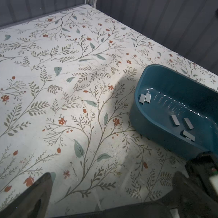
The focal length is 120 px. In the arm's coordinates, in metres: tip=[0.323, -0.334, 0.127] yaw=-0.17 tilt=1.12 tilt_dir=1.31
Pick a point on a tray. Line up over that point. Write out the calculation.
Tray: pixel (145, 121)
Spot straight below the gripper: (96, 193)
Offset right in the image ≈ 0.068 m
Offset up in the image ≈ 0.091 m
Image right, in the arm's axes = (cos(yaw), sin(yaw)) = (cos(-0.17), sin(-0.17)) = (0.986, -0.169)
Image up, in the arm's axes = (-sin(yaw), cos(yaw)) = (0.169, 0.986)
Move = offset right × image right + offset up × image up = 0.068 × (0.986, -0.169) + 0.091 × (0.169, 0.986) = (0.082, 0.078) m
Target = tip + move = (0.323, -0.334) + (0.082, 0.078) = (0.405, -0.256) m
Length of the move = √(0.082² + 0.078²) = 0.113 m
Lined up already (within 0.02 m)? 0.113 ≥ 0.02, so no
